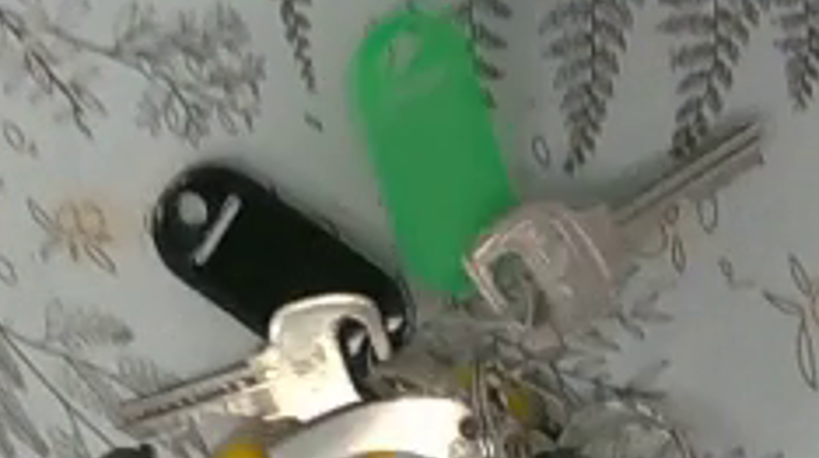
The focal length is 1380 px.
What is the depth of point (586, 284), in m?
0.232
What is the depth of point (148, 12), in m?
0.237
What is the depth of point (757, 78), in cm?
22.4
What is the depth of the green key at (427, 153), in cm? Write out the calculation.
True size: about 2.0 cm
Edges: (376, 168), (494, 135)
Size in the image = sqrt((494 - 376)^2 + (168 - 135)^2) = 123 px
Distance from the camera = focal length * true size / size in the image = 1380 * 2.0 / 123 = 22.4 cm
